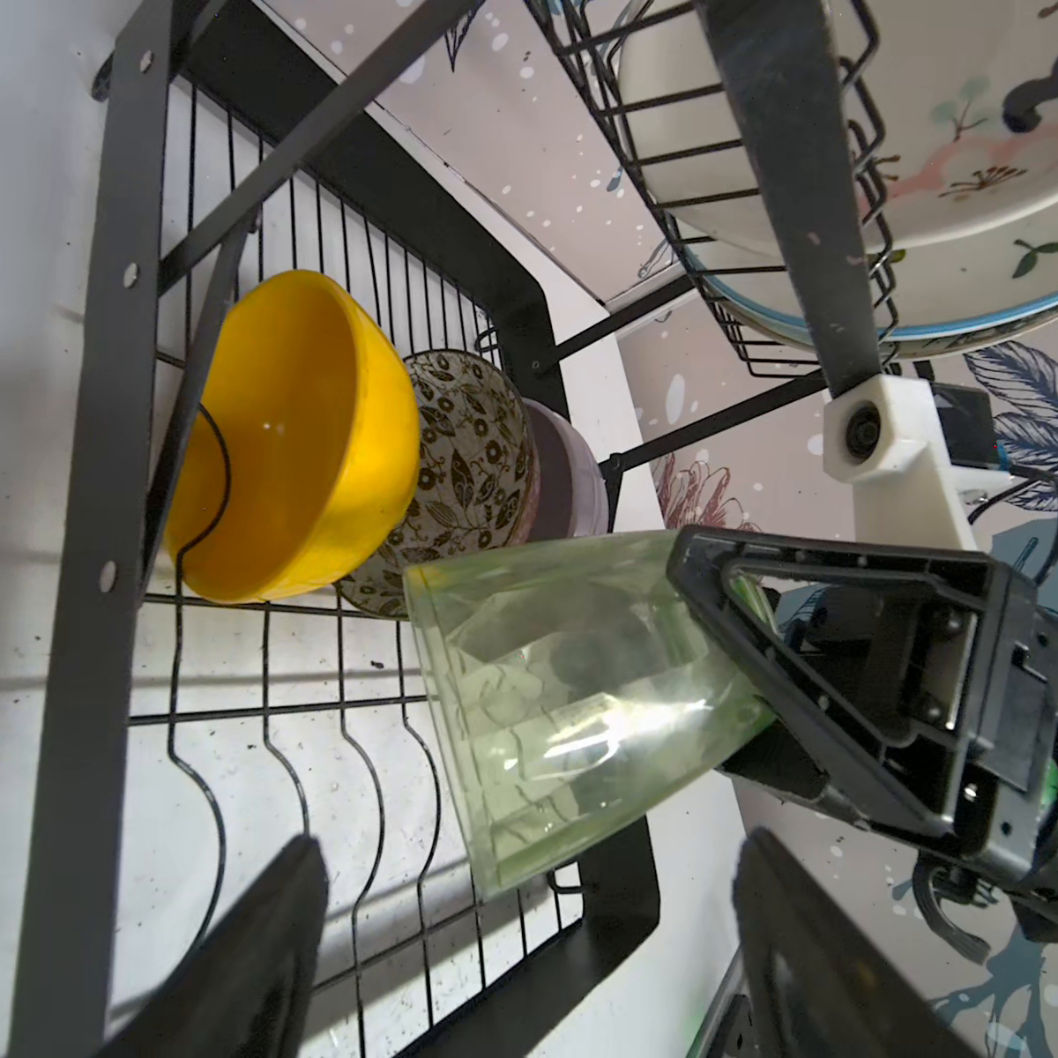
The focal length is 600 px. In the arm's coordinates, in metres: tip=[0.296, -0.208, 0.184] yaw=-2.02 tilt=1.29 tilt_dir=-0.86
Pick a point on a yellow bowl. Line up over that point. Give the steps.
Yellow bowl: pixel (311, 391)
Where the gripper would land: (47, 913)
Offset right in the picture ~ -0.001 m
Offset up in the picture ~ 0.158 m
Picture right, in the arm's axes = (cos(yaw), sin(yaw)) = (cos(-2.02), sin(-2.02)) = (-0.434, -0.901)
Picture up, in the arm's axes = (-sin(yaw), cos(yaw)) = (0.901, -0.434)
Move = offset right * picture right + offset up * picture up = -0.001 * (-0.434, -0.901) + 0.158 * (0.901, -0.434) = (0.143, -0.068) m
New position = tip + move = (0.296, -0.208) + (0.143, -0.068) = (0.439, -0.276) m
Distance to move = sqrt(0.143**2 + (-0.068)**2) = 0.158 m
Lined up already (within 0.02 m)? 0.158 >= 0.02, so no
